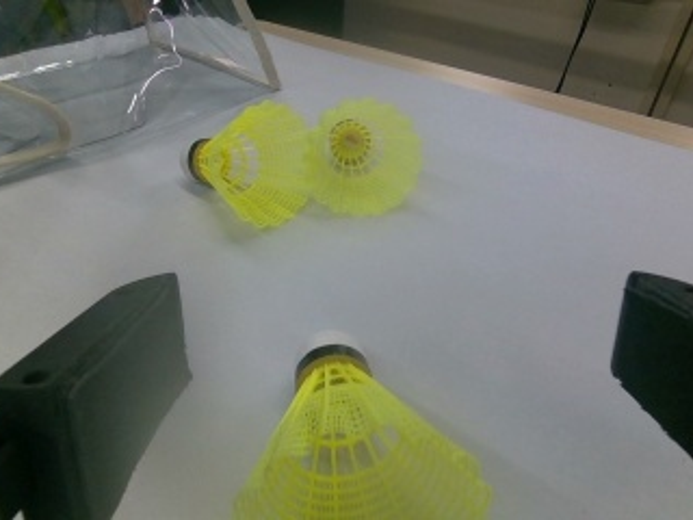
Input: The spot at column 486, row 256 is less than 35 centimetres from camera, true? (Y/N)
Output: Y
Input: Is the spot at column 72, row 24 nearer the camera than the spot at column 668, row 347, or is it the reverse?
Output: Should be the spot at column 668, row 347.
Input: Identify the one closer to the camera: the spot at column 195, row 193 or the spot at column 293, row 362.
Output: The spot at column 293, row 362 sits closer.
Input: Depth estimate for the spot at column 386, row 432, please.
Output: 15.7 centimetres from the camera.
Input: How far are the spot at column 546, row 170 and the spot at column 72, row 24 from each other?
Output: It comes to 44.2 centimetres.
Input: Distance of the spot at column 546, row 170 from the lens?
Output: It's about 30.5 centimetres away.
